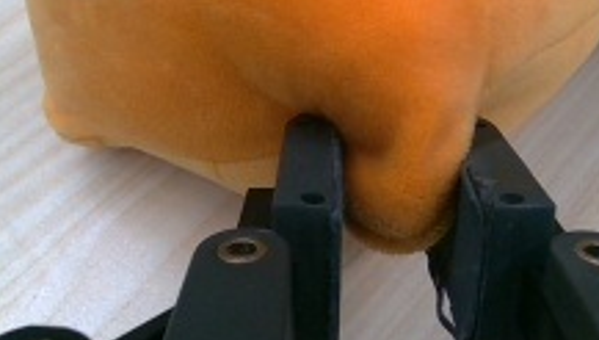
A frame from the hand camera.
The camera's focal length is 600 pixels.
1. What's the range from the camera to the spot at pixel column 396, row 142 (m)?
0.078 m or so.
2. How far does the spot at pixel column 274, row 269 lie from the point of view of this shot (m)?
Around 0.065 m.
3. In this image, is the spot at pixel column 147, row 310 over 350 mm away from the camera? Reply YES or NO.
NO
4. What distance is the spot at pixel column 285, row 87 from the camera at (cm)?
It's about 8.6 cm away.
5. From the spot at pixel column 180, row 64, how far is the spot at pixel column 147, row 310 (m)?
Approximately 0.070 m.
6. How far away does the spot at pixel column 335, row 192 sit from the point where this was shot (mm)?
Around 72 mm.
